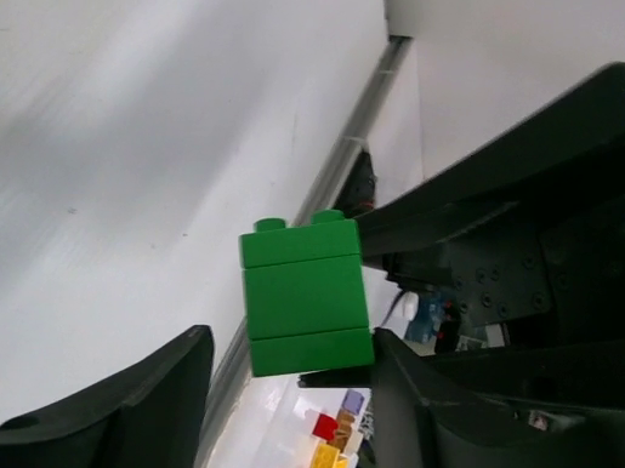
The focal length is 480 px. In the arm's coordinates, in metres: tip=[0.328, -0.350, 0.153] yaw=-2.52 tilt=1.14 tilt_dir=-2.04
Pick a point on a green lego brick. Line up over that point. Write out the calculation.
Green lego brick: pixel (345, 348)
Going straight down, the gripper lands at: (7, 257)
Offset right in the picture ≈ -0.011 m (measured parallel to the ground, though from here the point appears right of the landing spot)
Offset up in the picture ≈ 0.012 m (measured parallel to the ground, though from here the point appears below the landing spot)
Picture right, in the arm's axes = (cos(yaw), sin(yaw)) = (cos(-2.52), sin(-2.52)) = (-0.813, -0.582)
Picture up, in the arm's axes = (-sin(yaw), cos(yaw)) = (0.582, -0.813)
Move = offset right × picture right + offset up × picture up = -0.011 × (-0.813, -0.582) + 0.012 × (0.582, -0.813) = (0.016, -0.003) m
Goal = tip + move = (0.328, -0.350) + (0.016, -0.003) = (0.344, -0.353) m
Distance to move = √(0.016² + (-0.003)²) = 0.016 m
Lined up to begin with (within 0.02 m)? 0.016 < 0.02, so yes
